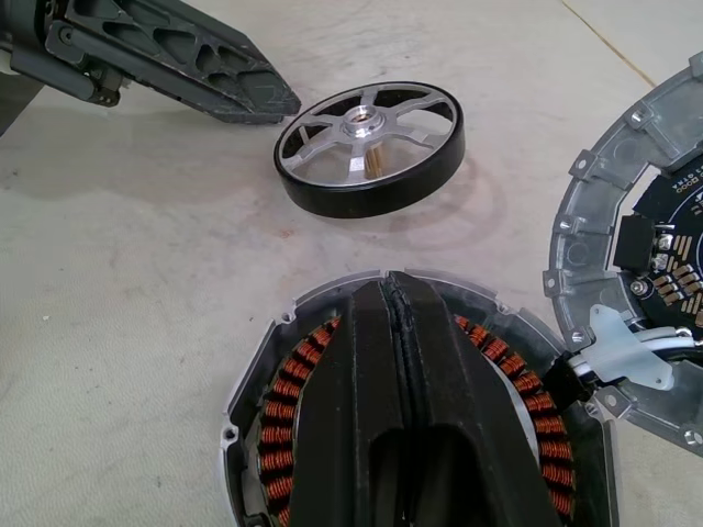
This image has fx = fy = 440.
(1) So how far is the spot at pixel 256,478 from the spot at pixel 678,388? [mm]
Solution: 98
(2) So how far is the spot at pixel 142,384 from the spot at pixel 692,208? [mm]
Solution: 161
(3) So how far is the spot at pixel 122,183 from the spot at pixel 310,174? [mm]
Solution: 96
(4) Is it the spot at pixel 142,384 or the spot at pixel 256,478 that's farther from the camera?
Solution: spot at pixel 142,384
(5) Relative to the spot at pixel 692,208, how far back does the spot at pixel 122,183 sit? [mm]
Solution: 107
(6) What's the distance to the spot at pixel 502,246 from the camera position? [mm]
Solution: 182
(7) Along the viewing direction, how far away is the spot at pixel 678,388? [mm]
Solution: 94
